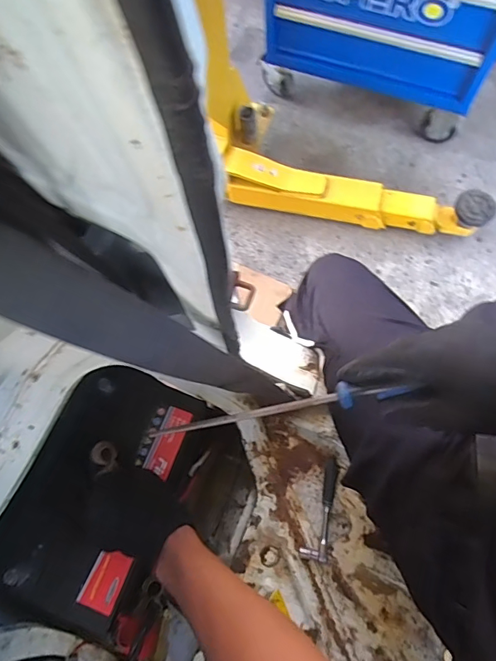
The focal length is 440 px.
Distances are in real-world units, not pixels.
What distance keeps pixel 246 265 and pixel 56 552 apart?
3.369 ft

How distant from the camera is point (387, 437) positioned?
1.566 feet

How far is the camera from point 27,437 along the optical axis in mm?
492

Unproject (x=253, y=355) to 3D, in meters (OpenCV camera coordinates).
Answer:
(0.008, 0.034, 0.603)

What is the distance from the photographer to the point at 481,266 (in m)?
1.39

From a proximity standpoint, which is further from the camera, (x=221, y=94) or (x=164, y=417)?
(x=221, y=94)

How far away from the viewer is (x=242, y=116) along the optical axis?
146.2cm

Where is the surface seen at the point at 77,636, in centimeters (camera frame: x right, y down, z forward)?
(-21.2, 38.1, 55.5)

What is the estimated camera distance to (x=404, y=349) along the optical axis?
1.209ft

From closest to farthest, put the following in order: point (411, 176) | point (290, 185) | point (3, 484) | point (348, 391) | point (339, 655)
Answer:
1. point (348, 391)
2. point (3, 484)
3. point (339, 655)
4. point (290, 185)
5. point (411, 176)

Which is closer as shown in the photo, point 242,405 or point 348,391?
point 348,391

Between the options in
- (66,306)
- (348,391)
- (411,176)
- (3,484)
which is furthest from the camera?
(411,176)

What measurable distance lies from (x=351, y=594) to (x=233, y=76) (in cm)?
138.4

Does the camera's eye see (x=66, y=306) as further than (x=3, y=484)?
No

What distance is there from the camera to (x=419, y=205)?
133.6 cm

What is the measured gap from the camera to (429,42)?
46.67 inches

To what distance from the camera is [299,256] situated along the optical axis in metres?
1.43

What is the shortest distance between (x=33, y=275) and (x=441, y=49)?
4.426 ft

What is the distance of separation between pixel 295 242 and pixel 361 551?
1036mm

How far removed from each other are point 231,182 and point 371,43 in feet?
1.78

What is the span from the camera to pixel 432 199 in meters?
1.35

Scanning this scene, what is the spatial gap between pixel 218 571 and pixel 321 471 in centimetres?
23.2

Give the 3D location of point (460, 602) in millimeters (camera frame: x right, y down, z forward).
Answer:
(190, 243, 397)
